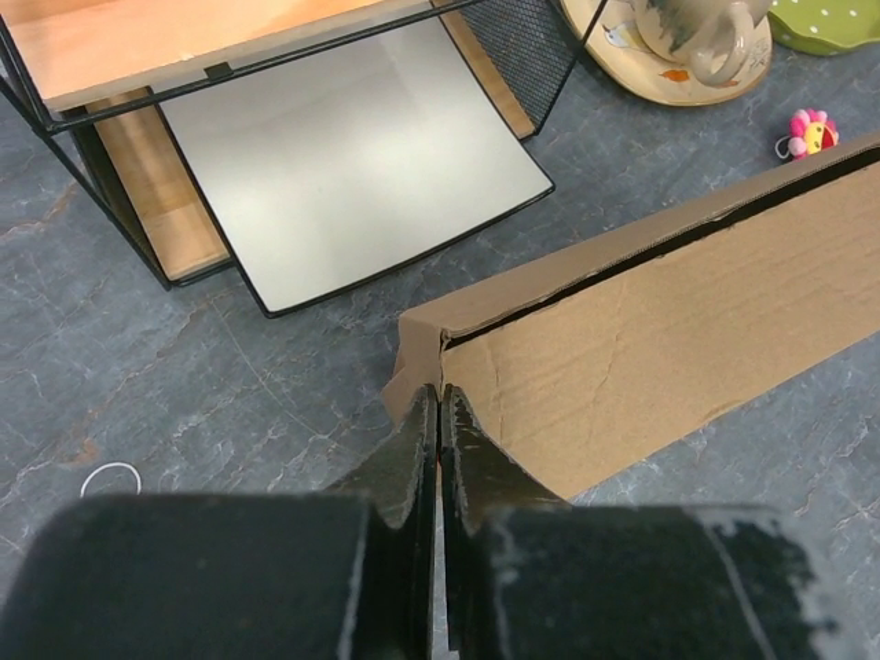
Input: With respect to the gripper, is the mug located at (693,33) located on the left or on the right?
Output: right
Input: Forward gap along the approach axis between gripper tips and the paper box located at (660,343), in cm?
Output: 3.0 cm
Input: Is the paper box located at (660,343) on the left or right of the gripper as seen in the photo?
Output: right
Input: How far is the mug located at (693,33) beyond where the jaws currently end, along the gripper axis, in cm?
Output: 36.6 cm
